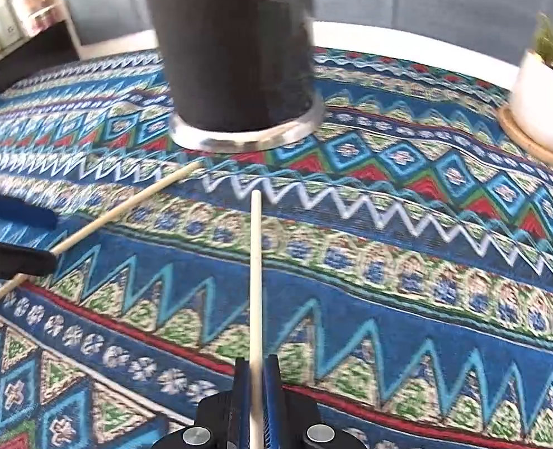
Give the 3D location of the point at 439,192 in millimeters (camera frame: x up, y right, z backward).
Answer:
(21, 95, -186)

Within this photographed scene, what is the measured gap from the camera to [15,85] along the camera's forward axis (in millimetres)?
448

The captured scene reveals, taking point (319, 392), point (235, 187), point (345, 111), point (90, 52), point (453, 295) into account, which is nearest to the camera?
point (319, 392)

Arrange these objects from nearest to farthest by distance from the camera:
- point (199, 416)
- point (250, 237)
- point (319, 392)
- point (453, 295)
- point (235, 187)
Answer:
point (199, 416) < point (319, 392) < point (453, 295) < point (250, 237) < point (235, 187)

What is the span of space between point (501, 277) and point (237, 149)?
0.559 ft

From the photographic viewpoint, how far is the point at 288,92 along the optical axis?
0.671ft

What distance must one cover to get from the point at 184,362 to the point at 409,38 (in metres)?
0.462

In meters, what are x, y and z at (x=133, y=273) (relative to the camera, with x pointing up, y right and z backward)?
(-0.022, -0.070, -0.157)

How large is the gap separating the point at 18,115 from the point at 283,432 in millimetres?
476

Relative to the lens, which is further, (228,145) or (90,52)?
(90,52)

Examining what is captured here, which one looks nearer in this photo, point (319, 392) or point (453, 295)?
point (319, 392)

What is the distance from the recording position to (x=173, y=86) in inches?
8.41

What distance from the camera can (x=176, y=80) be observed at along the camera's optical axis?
0.204m

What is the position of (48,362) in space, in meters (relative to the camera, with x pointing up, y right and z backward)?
(-0.060, -0.106, -0.125)

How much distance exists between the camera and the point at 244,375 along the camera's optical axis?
0.335 feet

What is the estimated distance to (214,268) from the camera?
0.513ft

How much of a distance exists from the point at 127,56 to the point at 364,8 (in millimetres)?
321

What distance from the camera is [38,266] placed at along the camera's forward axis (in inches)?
5.98

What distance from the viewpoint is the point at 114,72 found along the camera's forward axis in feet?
1.209

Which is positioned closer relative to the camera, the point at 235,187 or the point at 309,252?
the point at 309,252

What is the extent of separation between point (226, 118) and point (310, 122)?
2.23 inches

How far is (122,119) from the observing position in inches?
10.60

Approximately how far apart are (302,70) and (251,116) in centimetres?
4.4
